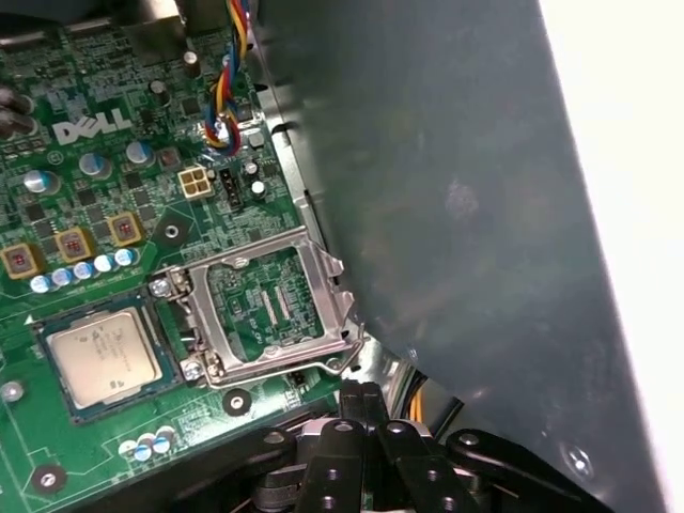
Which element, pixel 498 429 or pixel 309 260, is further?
pixel 309 260

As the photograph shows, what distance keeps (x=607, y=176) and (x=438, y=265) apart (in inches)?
1.68

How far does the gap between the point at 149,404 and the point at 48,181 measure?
0.302 feet

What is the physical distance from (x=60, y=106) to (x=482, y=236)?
0.536ft

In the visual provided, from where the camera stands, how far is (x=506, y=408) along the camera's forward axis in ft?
0.26

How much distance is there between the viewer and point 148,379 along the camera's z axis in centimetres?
16.2

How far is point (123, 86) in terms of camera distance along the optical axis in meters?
0.16

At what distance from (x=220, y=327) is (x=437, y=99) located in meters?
0.14

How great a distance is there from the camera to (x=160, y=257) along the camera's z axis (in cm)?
16.6

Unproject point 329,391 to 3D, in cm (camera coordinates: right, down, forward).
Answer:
(-0.4, 5.6, 18.5)

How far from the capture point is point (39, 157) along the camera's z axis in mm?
154

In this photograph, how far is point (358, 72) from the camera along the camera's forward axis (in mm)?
89

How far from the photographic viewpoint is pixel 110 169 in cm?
16.0

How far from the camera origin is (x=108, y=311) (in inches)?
6.25

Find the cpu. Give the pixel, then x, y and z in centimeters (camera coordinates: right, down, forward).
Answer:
(103,355), at (-8.8, 3.4, 15.7)

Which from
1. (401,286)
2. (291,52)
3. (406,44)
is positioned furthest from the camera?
(291,52)

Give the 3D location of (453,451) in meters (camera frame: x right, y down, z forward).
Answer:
(0.028, 0.046, 0.103)

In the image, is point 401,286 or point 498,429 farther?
point 401,286
